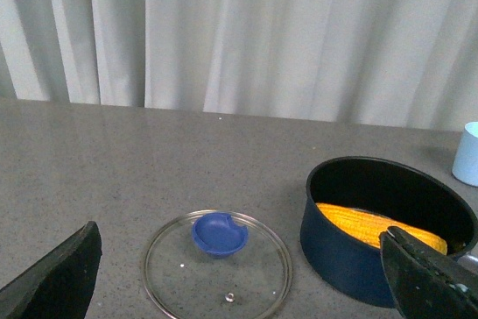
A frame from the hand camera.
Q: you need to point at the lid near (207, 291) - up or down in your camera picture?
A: Camera frame says down.
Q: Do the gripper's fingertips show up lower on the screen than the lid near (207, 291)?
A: No.
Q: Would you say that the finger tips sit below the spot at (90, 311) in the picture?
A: No.
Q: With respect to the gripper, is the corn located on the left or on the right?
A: right
